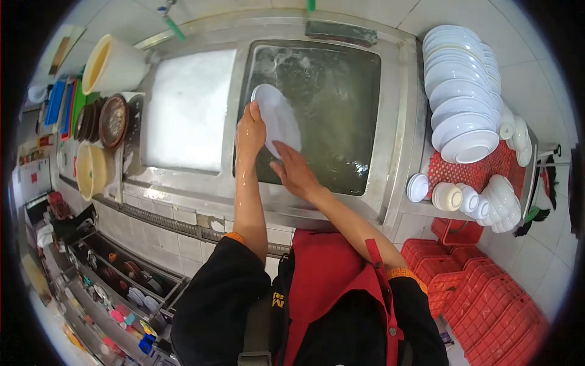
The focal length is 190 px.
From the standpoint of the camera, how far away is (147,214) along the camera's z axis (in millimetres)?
1673

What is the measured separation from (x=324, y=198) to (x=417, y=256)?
4.294ft

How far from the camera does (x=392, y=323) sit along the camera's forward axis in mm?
187

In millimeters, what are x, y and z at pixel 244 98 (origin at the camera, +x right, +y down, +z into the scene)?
(-163, -285, 518)

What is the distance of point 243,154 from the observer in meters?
0.354

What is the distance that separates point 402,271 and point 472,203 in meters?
0.396

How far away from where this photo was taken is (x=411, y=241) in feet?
4.642

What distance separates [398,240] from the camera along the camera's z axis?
4.950 feet

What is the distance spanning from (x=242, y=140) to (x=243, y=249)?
219mm

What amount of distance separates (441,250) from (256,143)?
1.684 meters

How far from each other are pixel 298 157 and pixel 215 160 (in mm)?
319

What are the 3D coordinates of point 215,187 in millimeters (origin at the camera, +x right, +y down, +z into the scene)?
(-269, -8, 581)

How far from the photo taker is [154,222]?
65.80 inches

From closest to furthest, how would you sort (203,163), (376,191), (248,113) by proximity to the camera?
(248,113) < (376,191) < (203,163)

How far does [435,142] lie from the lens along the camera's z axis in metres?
0.434

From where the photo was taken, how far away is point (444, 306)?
0.916m

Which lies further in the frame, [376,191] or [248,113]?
[376,191]

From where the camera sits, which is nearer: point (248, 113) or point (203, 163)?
point (248, 113)

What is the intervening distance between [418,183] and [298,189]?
1.217 feet

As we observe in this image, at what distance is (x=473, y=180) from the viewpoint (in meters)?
0.488

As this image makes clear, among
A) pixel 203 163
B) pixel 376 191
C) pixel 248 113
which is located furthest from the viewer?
pixel 203 163

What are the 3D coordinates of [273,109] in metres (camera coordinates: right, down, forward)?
(-0.068, -0.234, 0.504)
